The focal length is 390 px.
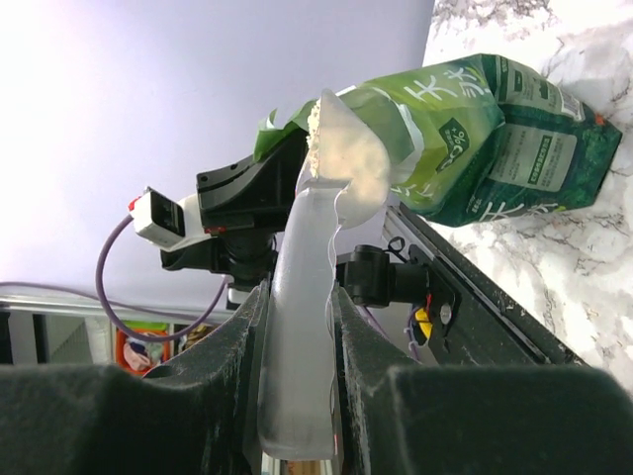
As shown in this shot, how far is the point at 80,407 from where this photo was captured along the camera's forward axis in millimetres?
34

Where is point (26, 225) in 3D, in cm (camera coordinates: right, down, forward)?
(-61.9, -3.0, 81.0)

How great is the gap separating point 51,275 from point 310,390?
94.9 centimetres

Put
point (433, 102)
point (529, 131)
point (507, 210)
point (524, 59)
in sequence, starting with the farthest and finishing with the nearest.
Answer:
point (524, 59) > point (507, 210) > point (529, 131) > point (433, 102)

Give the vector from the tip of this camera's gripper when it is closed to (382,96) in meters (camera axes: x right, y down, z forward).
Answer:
(0.050, -0.119, 0.119)

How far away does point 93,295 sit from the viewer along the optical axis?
0.864 metres

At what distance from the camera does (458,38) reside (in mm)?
598

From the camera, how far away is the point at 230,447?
0.073 m

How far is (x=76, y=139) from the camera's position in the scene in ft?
2.500

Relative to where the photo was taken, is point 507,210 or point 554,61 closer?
point 507,210

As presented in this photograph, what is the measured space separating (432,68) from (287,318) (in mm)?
260

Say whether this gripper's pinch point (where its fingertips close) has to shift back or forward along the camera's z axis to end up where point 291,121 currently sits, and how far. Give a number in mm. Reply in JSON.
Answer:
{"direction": "forward", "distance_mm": 172}

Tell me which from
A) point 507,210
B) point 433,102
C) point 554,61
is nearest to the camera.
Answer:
point 433,102

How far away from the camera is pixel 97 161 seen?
779 millimetres

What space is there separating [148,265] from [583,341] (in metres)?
0.815

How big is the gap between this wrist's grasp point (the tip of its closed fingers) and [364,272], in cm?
42.3

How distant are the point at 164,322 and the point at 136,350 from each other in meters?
1.879

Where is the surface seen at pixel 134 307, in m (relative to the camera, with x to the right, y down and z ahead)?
(-0.422, 0.154, 0.880)

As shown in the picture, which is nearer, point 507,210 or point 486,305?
point 507,210

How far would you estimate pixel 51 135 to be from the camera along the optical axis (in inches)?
29.78

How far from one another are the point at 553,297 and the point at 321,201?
0.290m

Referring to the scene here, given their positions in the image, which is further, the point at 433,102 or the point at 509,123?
the point at 509,123

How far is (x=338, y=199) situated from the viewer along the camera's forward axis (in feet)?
0.552

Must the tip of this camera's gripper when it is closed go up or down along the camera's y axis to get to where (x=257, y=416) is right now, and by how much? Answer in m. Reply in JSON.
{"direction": "down", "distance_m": 0.027}

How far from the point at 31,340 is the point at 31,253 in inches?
105.56

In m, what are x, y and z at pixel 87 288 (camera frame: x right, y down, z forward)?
(-0.522, 0.110, 0.867)

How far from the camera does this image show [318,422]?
0.104 m
